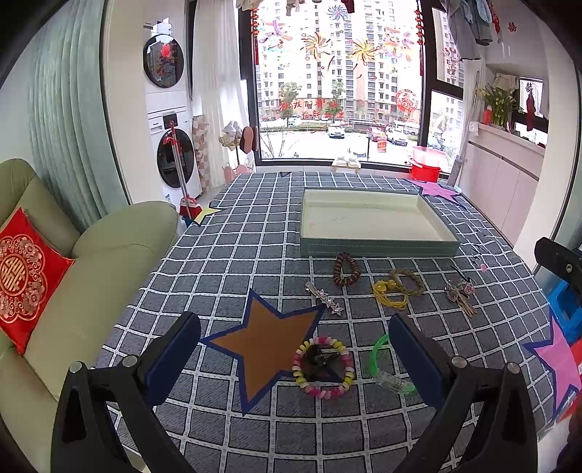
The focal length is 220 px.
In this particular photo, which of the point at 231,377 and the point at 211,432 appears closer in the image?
the point at 211,432

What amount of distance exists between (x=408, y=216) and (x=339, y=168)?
5.600ft

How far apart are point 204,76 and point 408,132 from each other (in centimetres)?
210.3

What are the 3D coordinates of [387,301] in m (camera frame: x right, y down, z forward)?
(0.119, 0.066, 0.260)

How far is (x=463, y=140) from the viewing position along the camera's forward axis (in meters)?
1.572

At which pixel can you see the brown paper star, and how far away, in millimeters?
(266, 342), 234 millimeters

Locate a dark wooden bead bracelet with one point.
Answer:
(348,271)

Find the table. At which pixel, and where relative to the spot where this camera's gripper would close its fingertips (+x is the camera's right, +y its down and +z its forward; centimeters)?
(226, 255), offset (-11.1, -2.4, 23.3)

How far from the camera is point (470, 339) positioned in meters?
0.204

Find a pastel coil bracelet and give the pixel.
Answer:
(324, 368)

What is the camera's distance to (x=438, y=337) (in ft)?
0.716

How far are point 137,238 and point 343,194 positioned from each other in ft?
1.975

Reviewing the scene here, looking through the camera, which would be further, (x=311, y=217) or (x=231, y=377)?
(x=311, y=217)

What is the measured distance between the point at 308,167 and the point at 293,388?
2.219m

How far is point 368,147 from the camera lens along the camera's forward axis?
204.7cm

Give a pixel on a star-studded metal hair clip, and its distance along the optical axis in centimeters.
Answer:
(326, 297), 28.1 centimeters

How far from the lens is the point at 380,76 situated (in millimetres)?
1572

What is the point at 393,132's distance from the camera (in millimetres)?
1898

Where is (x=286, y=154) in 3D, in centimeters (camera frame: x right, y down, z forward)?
(-6.8, -98.9, 219.8)

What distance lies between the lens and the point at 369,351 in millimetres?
218

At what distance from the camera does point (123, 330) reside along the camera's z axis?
22.9cm

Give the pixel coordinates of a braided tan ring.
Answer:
(408,282)

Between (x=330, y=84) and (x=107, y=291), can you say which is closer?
(x=107, y=291)
